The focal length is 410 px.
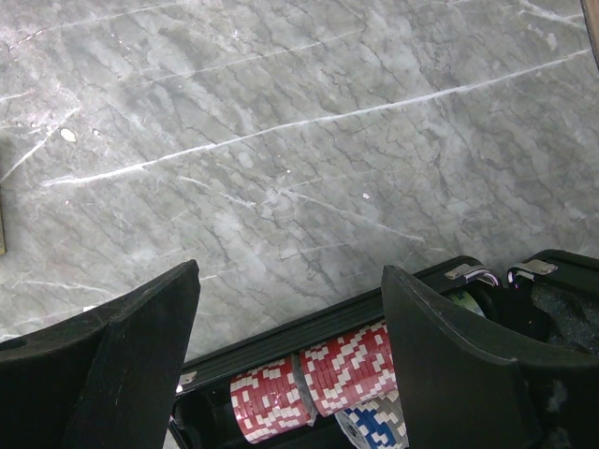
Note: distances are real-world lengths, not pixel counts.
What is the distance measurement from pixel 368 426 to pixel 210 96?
20.8 cm

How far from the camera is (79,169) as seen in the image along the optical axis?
0.230m

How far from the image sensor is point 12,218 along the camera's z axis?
0.234 meters

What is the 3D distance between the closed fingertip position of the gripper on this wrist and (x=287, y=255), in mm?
100

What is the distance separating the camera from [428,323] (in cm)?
9.3

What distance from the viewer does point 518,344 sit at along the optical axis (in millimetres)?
75

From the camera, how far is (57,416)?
0.217 feet

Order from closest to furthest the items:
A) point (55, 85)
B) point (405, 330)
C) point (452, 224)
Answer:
1. point (405, 330)
2. point (55, 85)
3. point (452, 224)

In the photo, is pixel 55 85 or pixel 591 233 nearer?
pixel 55 85

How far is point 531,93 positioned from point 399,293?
0.183 m

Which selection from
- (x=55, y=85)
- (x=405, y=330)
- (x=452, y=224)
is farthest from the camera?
(x=452, y=224)

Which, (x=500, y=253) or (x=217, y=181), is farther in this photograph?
(x=500, y=253)

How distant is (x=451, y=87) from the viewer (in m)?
0.230

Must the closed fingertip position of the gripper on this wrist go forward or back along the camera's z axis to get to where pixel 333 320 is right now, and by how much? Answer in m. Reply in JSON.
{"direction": "forward", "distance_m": 0.089}

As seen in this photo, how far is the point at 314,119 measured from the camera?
231mm

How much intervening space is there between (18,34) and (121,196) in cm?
9.7

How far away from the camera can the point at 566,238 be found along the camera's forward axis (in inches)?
10.13

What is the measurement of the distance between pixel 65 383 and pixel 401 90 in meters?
0.214

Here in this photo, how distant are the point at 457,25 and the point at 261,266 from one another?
0.177 metres

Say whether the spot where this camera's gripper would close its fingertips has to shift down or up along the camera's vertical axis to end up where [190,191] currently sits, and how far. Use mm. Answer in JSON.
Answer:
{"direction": "up", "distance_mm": 37}

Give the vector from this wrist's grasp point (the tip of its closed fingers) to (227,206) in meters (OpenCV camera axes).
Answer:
(-0.038, -0.029, 0.090)

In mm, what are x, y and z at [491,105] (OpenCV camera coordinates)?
(112, -70, 234)

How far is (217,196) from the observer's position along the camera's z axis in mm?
238

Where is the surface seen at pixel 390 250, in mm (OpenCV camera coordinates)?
(57, 16, 252)

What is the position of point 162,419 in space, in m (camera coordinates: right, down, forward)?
(-0.038, 0.055, 0.114)

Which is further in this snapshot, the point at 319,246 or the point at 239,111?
the point at 319,246

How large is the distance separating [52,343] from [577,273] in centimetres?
20.9
